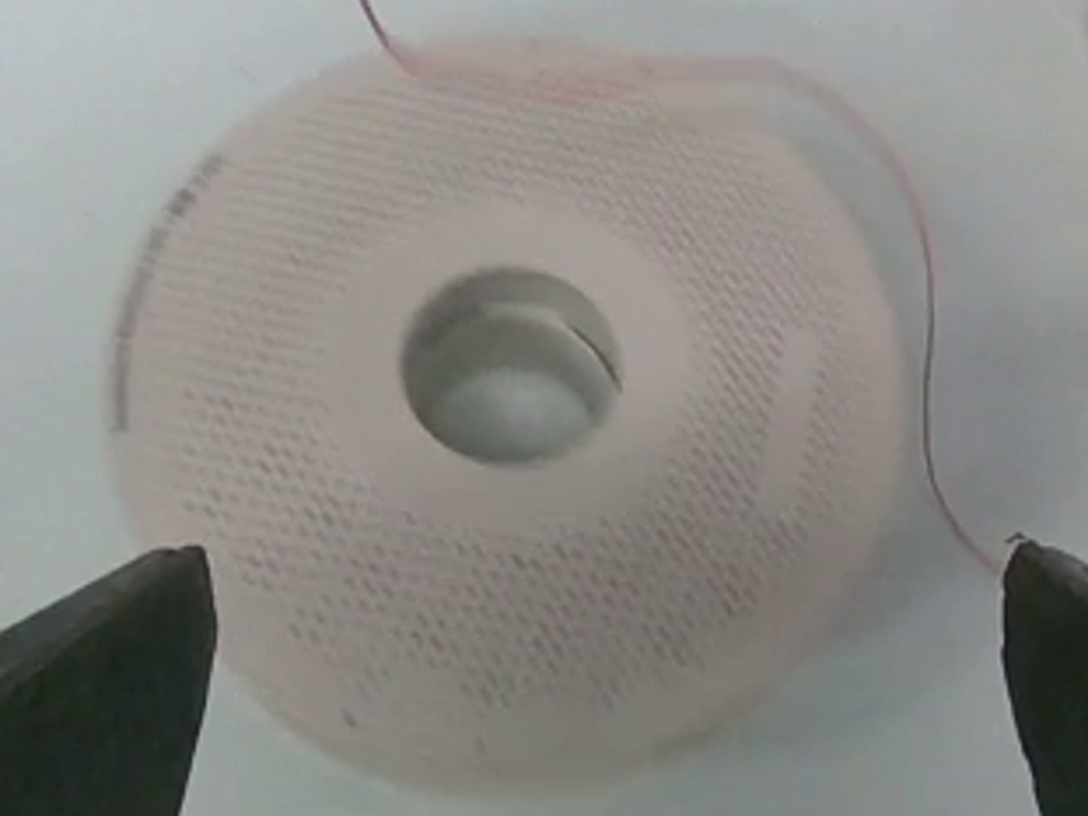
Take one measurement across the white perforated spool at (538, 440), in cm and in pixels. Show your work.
True span: about 19.9 cm
Edges: (303, 91), (726, 718)
Span in pixels = sqrt((726 - 303)^2 + (718 - 91)^2) = 756 px
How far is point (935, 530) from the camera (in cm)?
40.4
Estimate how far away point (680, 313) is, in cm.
35.3
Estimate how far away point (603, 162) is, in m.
0.368
